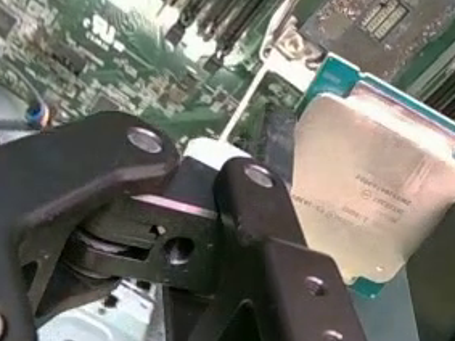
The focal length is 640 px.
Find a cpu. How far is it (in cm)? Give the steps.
Pixel: (372, 180)
Endpoints: (293, 140), (436, 224)
Size in pixels = √((436 − 293)² + (224 − 140)²) = 166 px
Physical size ≈ 4.0 cm
Distance from the camera = focal length × physical size / size in pixels = 640 × 4.0 / 166 = 15.4 cm
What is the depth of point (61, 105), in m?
0.31
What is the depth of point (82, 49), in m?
0.30
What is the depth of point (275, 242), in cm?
9.2
